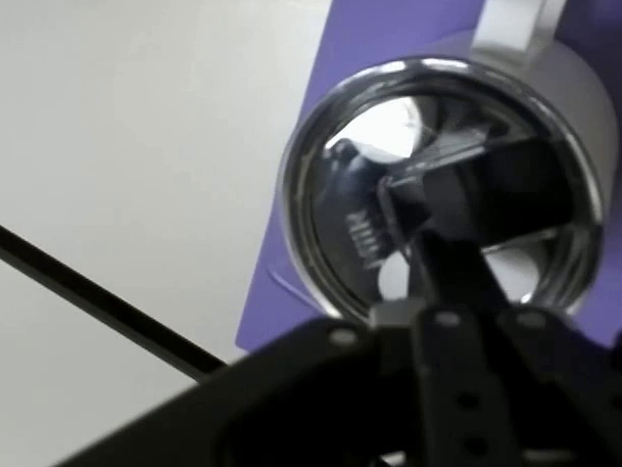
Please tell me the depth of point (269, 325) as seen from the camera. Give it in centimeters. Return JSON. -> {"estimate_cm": 35.5}
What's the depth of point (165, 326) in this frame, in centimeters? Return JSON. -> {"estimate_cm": 39.4}
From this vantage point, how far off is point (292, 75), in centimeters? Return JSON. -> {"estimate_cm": 31.2}
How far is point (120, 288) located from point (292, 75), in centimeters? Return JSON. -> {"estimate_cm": 15.3}
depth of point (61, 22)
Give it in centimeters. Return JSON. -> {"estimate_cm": 35.0}
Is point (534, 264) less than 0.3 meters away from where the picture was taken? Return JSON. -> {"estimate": true}
